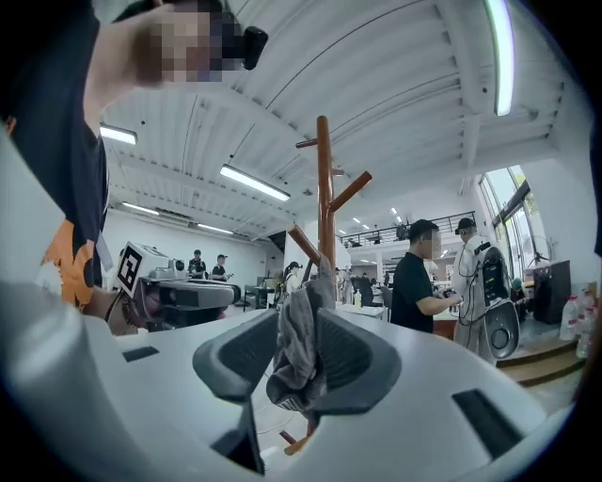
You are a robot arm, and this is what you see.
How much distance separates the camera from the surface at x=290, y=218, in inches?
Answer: around 153.1 inches
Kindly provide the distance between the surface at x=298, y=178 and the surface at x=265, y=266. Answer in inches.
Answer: around 138.3 inches
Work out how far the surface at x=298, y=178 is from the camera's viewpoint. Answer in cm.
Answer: around 243.6 centimetres
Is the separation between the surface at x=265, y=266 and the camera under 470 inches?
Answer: yes
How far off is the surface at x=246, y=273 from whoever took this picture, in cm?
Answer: around 463.0 centimetres
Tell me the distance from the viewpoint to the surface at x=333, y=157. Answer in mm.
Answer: around 1913 millimetres
